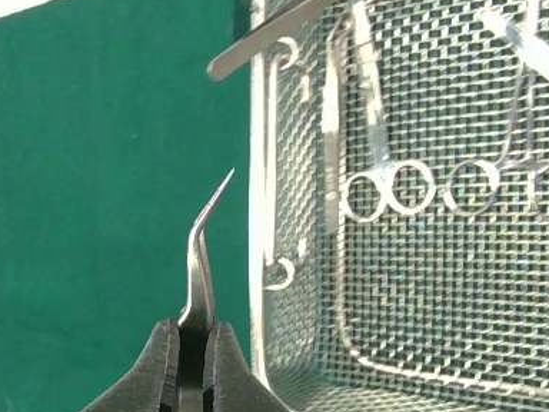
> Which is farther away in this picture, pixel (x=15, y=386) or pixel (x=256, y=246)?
pixel (x=15, y=386)
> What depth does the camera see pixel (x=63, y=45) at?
around 18.3 inches
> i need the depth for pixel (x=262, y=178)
around 11.2 inches
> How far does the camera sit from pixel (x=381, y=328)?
around 12.5 inches
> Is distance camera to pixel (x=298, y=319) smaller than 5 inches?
nope
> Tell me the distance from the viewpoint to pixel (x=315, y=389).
around 12.1 inches
